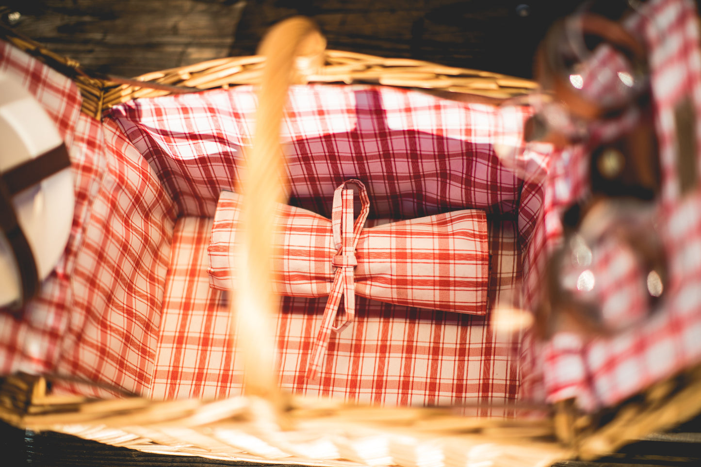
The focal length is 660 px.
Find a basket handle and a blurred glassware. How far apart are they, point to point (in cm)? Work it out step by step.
Basket handle: pixel (264, 202), depth: about 39.2 cm
Blurred glassware: pixel (606, 270), depth: about 45.1 cm
Difference in the image plane: about 23.1 cm
Depth difference = 45.1 - 39.2 = 5.9 cm
Distance = sqrt(difference in the image plane^2 + depth difference^2) = sqrt(23.1^2 + 5.9^2) = 23.8 cm
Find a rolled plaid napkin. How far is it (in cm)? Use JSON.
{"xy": [365, 259], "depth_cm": 58.4}
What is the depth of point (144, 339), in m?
0.607
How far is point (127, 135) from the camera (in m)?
0.597
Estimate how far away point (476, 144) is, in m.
0.551
